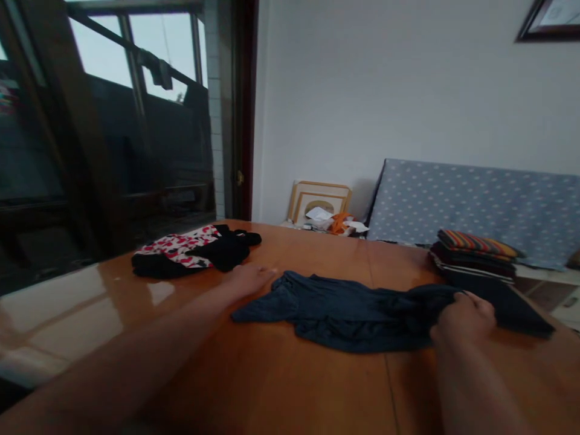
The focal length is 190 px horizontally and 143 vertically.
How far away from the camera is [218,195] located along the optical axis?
1.631 meters

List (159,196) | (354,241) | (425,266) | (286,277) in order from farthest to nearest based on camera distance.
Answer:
(159,196)
(354,241)
(425,266)
(286,277)

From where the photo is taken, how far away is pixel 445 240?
0.590 m

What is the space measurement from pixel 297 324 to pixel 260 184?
62.77 inches

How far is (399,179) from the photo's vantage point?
1217 mm

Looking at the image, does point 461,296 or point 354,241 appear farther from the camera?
point 354,241

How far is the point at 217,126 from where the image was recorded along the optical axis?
1388 millimetres

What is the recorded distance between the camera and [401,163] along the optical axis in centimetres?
116.1

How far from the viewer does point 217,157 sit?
4.869 feet

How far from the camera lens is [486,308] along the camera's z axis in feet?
0.928

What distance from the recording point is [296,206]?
1.688 m

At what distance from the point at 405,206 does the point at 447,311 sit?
3.827 ft

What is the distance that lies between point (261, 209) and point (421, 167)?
132.0 centimetres

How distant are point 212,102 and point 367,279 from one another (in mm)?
1616

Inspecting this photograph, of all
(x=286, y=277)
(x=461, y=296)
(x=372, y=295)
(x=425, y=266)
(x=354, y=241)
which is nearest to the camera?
(x=461, y=296)

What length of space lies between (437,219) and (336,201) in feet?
2.424

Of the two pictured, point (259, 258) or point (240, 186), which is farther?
point (240, 186)

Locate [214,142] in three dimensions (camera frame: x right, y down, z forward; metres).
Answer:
(-0.523, -0.698, 1.445)

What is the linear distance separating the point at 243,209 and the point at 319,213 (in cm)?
61.0

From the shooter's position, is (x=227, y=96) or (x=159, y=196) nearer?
(x=227, y=96)

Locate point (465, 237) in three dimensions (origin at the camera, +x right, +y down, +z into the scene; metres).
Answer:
(0.555, 0.083, 0.561)

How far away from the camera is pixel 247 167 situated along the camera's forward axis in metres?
1.419

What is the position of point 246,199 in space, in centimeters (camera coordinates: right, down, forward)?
(-33.0, -18.7, 154.5)
